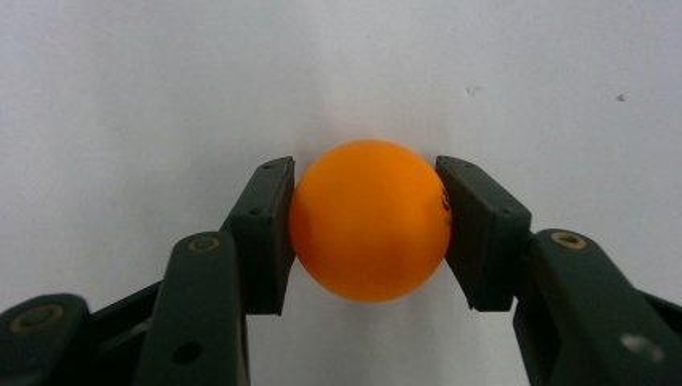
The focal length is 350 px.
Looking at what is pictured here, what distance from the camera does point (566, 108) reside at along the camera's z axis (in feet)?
0.351

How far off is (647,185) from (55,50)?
0.186 m

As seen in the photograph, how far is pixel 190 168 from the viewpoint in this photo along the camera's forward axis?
0.107 metres

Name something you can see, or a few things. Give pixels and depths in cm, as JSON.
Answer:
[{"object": "small orange ball", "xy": [369, 219], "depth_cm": 7.7}]

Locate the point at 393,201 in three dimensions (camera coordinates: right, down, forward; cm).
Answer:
(1.2, 0.2, 7.7)

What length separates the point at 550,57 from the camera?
0.346 feet

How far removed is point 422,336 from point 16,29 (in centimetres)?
15.4

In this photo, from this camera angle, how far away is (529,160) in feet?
0.355

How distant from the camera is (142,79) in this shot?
0.341ft

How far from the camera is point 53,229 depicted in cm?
10.8

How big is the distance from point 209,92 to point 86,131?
0.040 metres

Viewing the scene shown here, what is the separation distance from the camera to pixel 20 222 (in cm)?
10.8

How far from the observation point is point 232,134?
106 mm

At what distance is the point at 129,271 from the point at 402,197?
0.090 m

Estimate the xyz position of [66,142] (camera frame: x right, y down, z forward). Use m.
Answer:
(-0.083, -0.015, 0.105)
